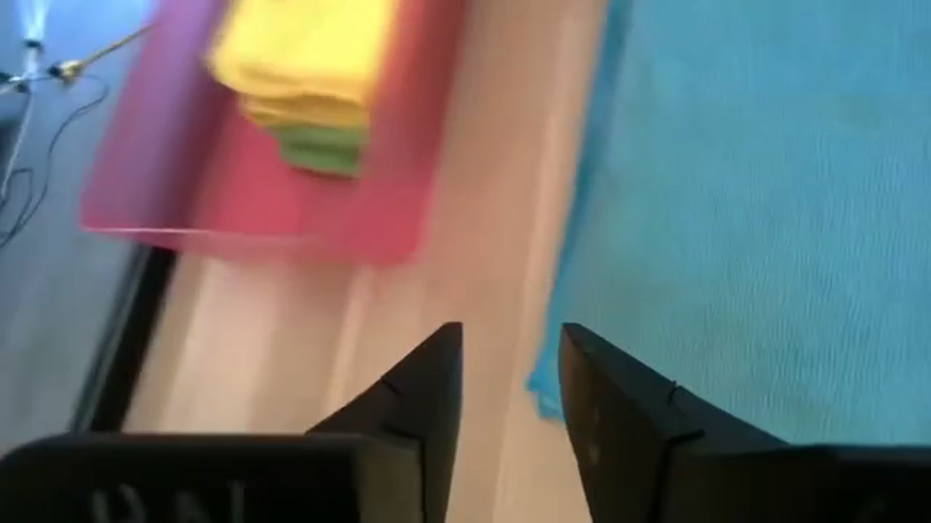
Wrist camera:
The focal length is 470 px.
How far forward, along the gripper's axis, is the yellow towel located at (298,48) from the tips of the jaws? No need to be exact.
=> 0.16 m.
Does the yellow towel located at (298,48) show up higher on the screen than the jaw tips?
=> Yes.
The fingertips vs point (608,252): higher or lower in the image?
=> Lower.
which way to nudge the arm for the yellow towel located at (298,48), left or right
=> Left.
